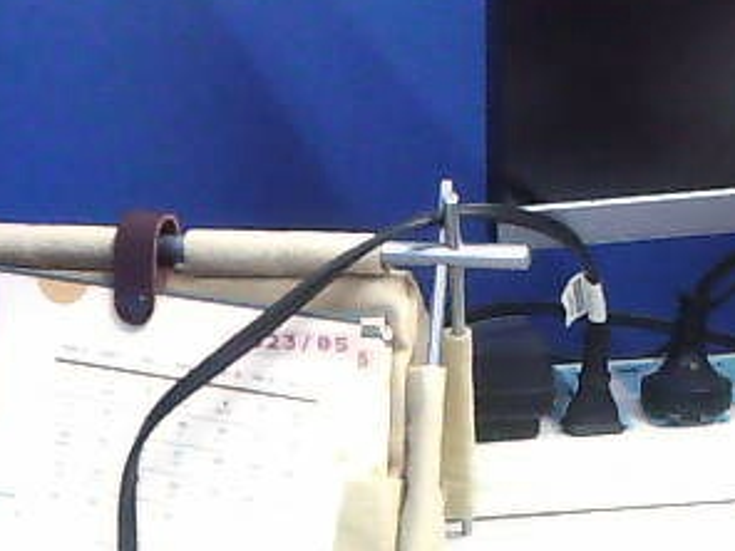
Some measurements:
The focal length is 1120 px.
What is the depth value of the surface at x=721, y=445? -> 47.6 centimetres
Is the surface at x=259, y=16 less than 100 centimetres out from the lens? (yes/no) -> yes
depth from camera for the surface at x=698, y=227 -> 41.6 centimetres
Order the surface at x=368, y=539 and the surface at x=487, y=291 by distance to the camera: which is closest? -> the surface at x=368, y=539
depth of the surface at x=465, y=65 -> 54.1 centimetres
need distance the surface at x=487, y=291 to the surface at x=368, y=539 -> 20.3 centimetres
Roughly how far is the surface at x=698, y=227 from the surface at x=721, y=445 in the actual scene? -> 11.1 centimetres
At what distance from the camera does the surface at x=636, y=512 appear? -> 47.8 centimetres
